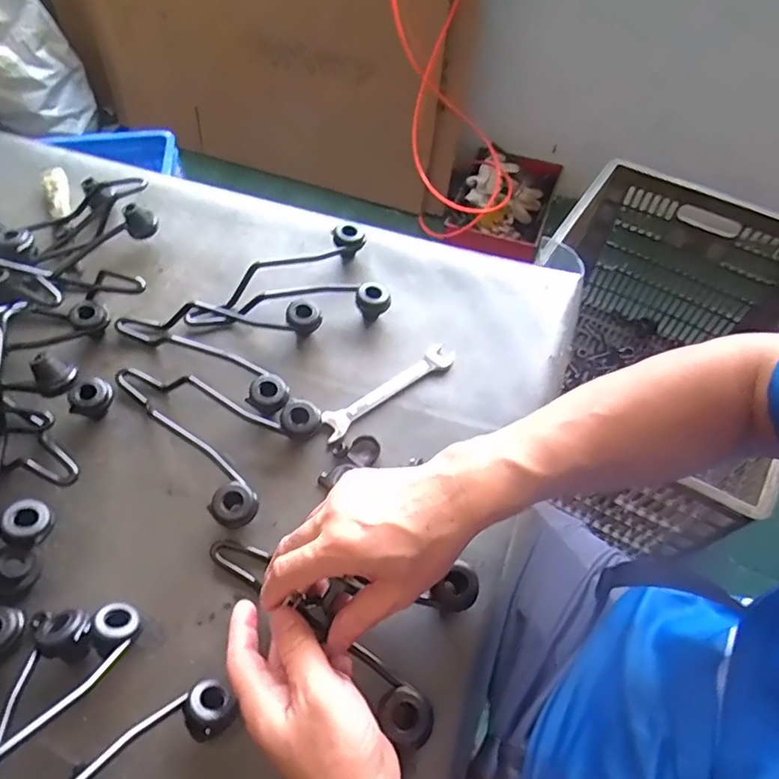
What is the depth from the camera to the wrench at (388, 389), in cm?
49.4
